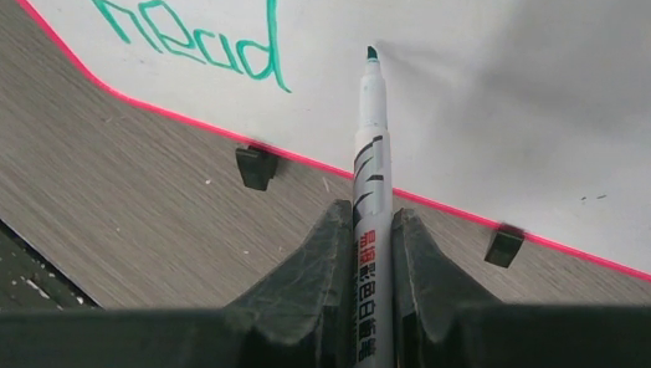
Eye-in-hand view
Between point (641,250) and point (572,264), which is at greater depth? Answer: point (572,264)
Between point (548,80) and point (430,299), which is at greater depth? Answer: point (548,80)
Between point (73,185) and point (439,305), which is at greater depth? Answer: point (73,185)
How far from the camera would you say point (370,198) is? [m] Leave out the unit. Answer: 0.133
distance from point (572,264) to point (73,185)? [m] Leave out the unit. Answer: 0.319
